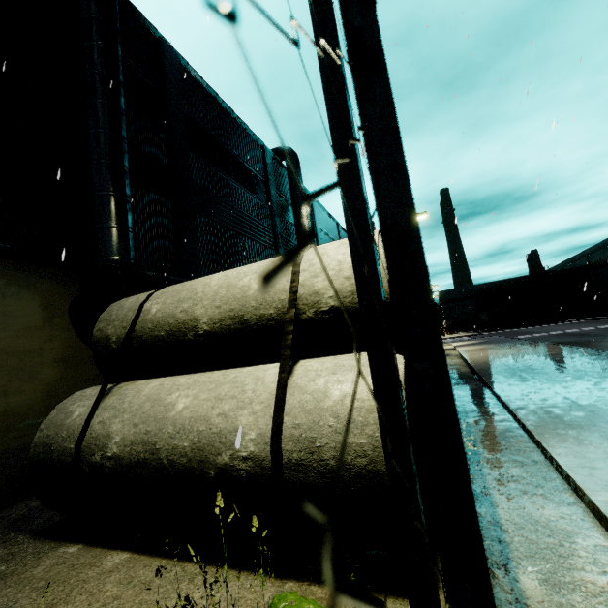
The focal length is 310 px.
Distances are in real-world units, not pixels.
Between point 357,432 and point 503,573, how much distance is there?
5.56ft

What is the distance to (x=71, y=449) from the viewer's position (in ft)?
14.3

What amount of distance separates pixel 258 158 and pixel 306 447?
19363 mm

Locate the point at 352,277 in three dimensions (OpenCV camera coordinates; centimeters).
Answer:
(63, -34, 398)

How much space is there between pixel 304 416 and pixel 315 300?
155cm

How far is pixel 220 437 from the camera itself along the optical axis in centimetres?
343

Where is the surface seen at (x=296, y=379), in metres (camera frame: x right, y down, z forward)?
(-0.08, 0.86, 3.55)

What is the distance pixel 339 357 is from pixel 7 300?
7221 mm

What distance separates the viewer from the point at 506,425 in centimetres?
636

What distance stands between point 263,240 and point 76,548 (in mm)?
15259

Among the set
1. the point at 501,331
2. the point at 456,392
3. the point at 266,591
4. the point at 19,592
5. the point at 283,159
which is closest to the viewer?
the point at 266,591

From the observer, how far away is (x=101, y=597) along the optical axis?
10.1ft

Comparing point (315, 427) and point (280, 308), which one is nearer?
point (315, 427)

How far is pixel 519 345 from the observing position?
21.3 meters

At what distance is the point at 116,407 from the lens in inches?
176

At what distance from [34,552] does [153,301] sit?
3.72 m

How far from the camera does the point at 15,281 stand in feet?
22.0

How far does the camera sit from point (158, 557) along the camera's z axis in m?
3.59

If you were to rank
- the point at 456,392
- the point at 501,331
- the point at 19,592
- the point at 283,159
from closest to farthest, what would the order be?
1. the point at 19,592
2. the point at 456,392
3. the point at 283,159
4. the point at 501,331

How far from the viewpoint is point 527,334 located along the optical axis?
3555 centimetres

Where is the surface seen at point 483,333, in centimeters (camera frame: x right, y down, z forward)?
(3219, 531, 5547)

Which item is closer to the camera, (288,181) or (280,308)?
(280,308)

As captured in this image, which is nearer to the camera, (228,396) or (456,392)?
(228,396)
